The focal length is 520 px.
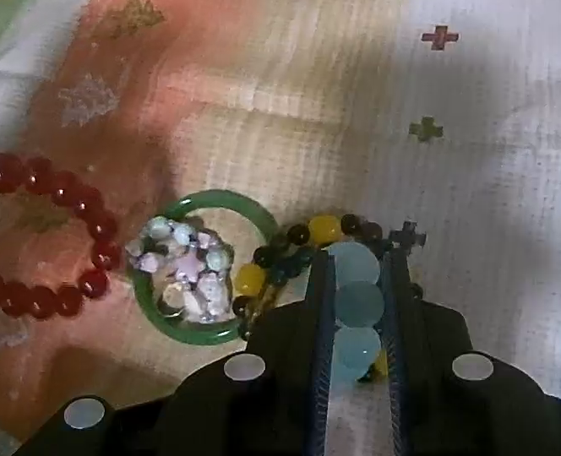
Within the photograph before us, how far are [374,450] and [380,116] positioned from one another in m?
0.154

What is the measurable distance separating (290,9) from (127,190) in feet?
0.446

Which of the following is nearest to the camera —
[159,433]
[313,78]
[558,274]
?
[159,433]

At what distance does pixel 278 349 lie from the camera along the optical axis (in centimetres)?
9.1

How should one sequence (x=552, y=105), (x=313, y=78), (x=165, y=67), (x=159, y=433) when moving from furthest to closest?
(x=165, y=67) > (x=313, y=78) > (x=552, y=105) > (x=159, y=433)

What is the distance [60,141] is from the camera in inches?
10.94

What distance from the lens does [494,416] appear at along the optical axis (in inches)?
2.67

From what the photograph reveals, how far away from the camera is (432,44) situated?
25.2 centimetres

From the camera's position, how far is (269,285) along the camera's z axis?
220mm

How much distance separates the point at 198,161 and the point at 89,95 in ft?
0.289

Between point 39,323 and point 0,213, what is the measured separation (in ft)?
0.238

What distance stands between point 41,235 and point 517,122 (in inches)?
9.80

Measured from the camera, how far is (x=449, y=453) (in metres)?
0.068

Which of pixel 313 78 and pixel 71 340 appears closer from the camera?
pixel 71 340

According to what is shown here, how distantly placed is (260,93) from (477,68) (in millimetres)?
113

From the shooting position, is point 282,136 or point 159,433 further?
point 282,136

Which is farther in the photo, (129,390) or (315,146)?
(315,146)

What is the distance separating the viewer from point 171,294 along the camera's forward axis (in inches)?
9.33

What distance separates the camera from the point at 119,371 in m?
0.229

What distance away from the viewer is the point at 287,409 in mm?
78

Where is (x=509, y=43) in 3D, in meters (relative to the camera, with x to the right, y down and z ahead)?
(0.119, -0.096, 0.242)

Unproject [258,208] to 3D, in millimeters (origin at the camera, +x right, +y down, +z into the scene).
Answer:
(-10, -9, 243)

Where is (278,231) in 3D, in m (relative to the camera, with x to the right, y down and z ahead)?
(-0.001, 0.002, 0.235)
